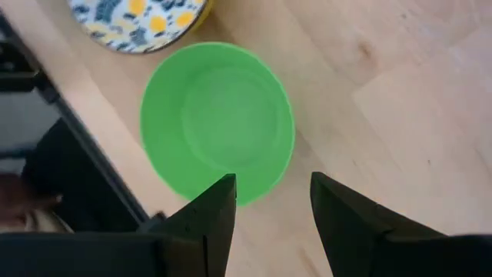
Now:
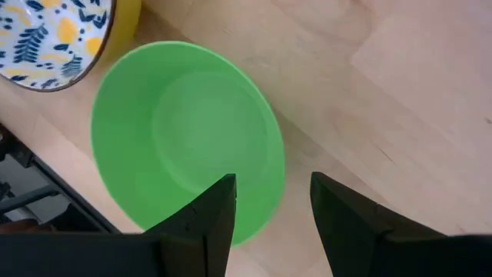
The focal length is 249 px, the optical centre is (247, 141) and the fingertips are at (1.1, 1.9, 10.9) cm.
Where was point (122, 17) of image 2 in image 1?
[203, 15]
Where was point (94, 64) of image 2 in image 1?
[171, 43]
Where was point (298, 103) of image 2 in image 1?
[306, 115]
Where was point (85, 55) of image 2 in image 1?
[149, 30]
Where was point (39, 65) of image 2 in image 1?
[113, 26]
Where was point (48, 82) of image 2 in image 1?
[121, 45]
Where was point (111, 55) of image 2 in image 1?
[184, 40]
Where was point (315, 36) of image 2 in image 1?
[332, 70]
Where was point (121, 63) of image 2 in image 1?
[186, 50]
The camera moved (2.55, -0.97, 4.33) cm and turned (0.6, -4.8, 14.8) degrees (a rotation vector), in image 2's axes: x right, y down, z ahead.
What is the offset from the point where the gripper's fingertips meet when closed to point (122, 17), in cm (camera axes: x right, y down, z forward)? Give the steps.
Match in image 1: (203, 15)
Lens distortion: small
Without the rotation = (203, 15) rotated by (-0.6, 4.8, -14.8) degrees = (195, 33)
Parallax in x = 195 - 122 = 73 px
Pixels from centre = 195 - 247 = -52 px
Depth = (focal length * move right - pixels from centre * move ahead) / parallax = (249 * 2.55 - (-52) * 4.33) / 73 = (634.95 - (-225.16)) / 73 = 860.11 / 73 = 11.8 cm
Right of the camera = (x - centre x) * depth / focal length = (122 - 247) * 11.8 / 249 = -5.9 cm
Down from the camera = (y - centre y) * depth / focal length = (17 - 141) * 11.8 / 249 = -5.9 cm
From the fingertips = (right, down, depth) - fingertips = (-5.9, -5.9, 11.8) - (1.1, 1.9, 10.9) = (-7.0, -7.8, 0.9) cm
Between the fingers? no
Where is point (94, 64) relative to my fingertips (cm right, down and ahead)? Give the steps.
Match in image 1: (171, 43)
Lens distortion: small
Without the rotation = (171, 43) rotated by (-0.6, 4.8, -14.8) degrees = (172, 68)
Parallax in x = 172 - 94 = 78 px
Pixels from centre = 172 - 247 = -75 px
Depth = (focal length * move right - pixels from centre * move ahead) / parallax = (249 * 2.55 - (-75) * 4.33) / 78 = (634.95 - (-324.75)) / 78 = 959.7 / 78 = 12.3 cm
Right of the camera ≈ -7.7 cm
Down from the camera ≈ -3.9 cm
From the fingertips = (right, down, depth) - fingertips = (-7.7, -3.9, 12.3) - (1.1, 1.9, 10.9) = (-8.8, -5.8, 1.4) cm
Between the fingers? no
